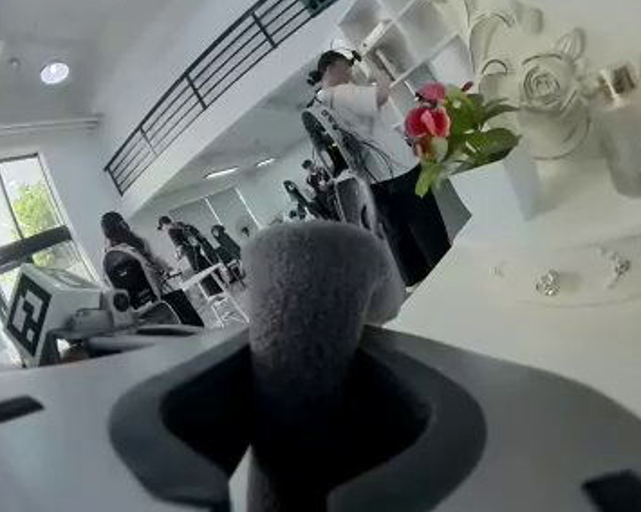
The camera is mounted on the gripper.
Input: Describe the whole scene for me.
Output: The view is tilted, looking past a dark grey padded piece at the bottom into a bright white room with a railed upper level. On the right is a white surface with a plant with red flowers in a white pot, a rose-shaped relief and some small shiny pieces. Several people are in the background, one standing near white shelves, along with chairs and other equipment.
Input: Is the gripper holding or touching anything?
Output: Nothing that can be seen
Input: Say which is nearer to the lens: the surface at x=423, y=251 or the surface at x=325, y=332.
Output: The surface at x=325, y=332, it seems.
Input: Which one is farther, camera-wise: the surface at x=333, y=103 or the surface at x=167, y=350?
Output: The surface at x=333, y=103 is deeper.
Input: What distance is the surface at x=139, y=193 from the camera at?
Output: Roughly 15.0 feet.
Input: Report the depth value at the surface at x=394, y=193.
Output: It's 5.1 feet away.
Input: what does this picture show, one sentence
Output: A tilted wrist-camera view of a white room with people in the background, a potted plant with red flowers on a white surface at right, and a dark grey gripper part in the foreground.
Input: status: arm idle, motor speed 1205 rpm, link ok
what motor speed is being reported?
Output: 1205 rpm
